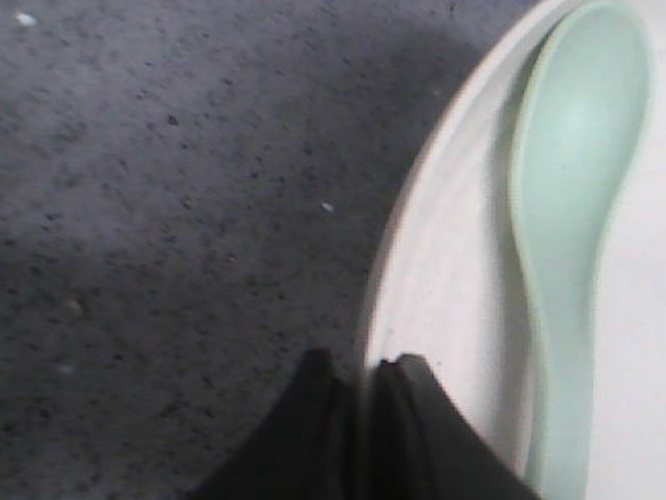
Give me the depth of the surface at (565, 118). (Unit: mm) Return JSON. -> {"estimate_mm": 171}
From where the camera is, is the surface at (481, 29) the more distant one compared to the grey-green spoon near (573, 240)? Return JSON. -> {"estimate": true}
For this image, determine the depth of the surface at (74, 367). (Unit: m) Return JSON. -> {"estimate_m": 0.209}
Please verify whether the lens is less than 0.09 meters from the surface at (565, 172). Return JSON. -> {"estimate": false}
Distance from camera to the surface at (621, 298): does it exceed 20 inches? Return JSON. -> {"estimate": false}
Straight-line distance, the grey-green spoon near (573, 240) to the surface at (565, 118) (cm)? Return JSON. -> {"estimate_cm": 2.9}
